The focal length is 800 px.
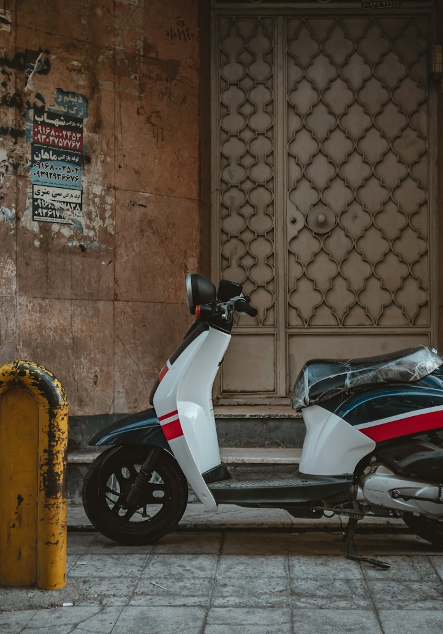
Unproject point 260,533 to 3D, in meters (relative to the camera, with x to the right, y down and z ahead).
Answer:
(0.25, 1.38, 5.14)

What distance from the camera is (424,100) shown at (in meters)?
7.22

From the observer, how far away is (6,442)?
153 inches

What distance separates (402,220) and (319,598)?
4176 mm

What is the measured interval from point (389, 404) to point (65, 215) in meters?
3.20

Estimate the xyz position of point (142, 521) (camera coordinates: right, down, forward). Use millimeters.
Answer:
(-464, 1205, 4788)

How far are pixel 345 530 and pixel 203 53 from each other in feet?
14.1

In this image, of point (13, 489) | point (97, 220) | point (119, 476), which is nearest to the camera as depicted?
point (13, 489)

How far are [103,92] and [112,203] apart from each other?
915mm

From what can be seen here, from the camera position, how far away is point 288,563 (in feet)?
14.6

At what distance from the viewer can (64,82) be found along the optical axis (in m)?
6.39

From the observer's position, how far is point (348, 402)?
14.8 feet

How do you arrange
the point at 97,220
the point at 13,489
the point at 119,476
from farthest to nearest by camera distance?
the point at 97,220
the point at 119,476
the point at 13,489

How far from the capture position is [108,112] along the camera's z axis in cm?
657

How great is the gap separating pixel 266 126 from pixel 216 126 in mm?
461

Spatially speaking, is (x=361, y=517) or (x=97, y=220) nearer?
(x=361, y=517)

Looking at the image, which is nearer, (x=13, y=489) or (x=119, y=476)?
(x=13, y=489)

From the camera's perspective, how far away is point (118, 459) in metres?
4.74

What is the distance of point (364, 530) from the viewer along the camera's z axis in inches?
203

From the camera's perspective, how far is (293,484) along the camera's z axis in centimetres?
456

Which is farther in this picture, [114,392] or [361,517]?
[114,392]

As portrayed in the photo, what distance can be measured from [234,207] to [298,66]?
56.1 inches

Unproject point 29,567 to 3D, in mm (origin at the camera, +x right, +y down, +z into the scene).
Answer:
(-921, 1205, 3934)
